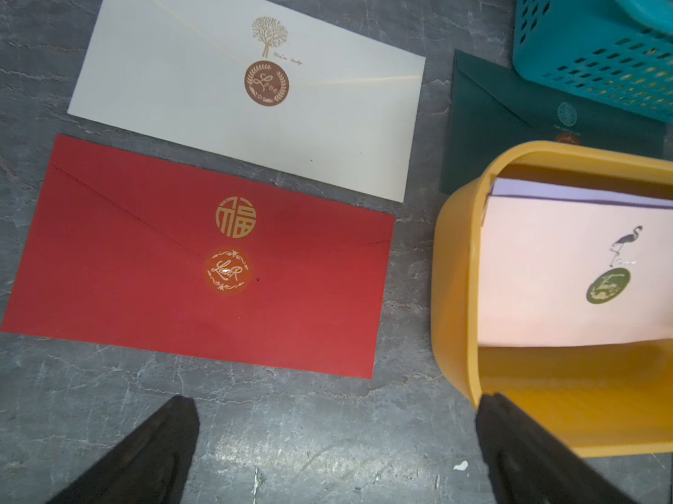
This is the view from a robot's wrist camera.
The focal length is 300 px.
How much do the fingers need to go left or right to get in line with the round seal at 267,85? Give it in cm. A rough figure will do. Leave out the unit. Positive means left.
5
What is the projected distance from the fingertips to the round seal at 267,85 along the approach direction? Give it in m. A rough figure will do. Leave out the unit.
0.17
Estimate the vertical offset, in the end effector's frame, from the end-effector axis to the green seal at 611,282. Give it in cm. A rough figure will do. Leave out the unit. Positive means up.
-3
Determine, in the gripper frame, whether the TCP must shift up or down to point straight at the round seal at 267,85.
up
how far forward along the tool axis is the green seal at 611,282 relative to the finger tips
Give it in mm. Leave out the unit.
103
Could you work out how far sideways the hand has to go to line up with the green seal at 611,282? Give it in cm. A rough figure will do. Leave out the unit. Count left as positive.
-18
